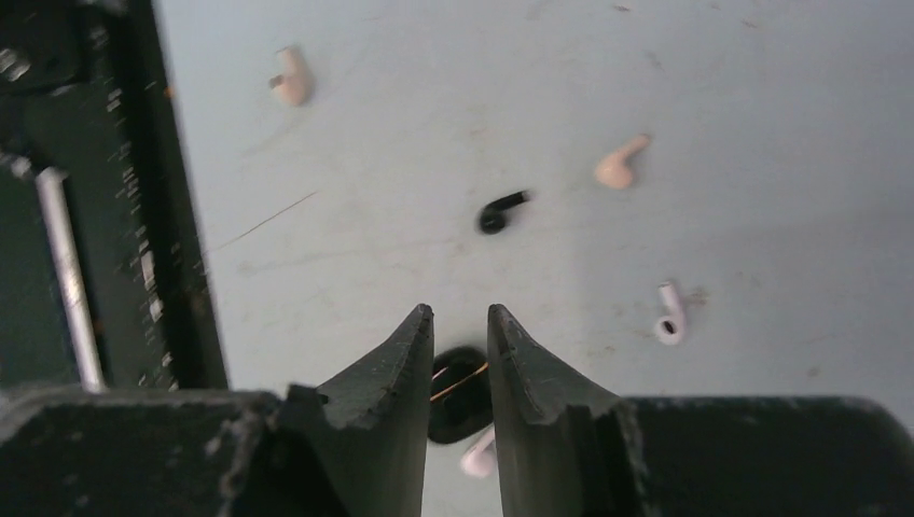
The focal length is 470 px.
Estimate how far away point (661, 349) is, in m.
0.24
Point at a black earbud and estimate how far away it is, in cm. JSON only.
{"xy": [501, 212], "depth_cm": 24.5}
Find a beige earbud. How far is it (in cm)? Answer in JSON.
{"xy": [620, 165], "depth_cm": 23.1}
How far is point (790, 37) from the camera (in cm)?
22.4
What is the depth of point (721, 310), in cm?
23.9
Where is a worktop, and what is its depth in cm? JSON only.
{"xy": [431, 97], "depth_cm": 24.5}
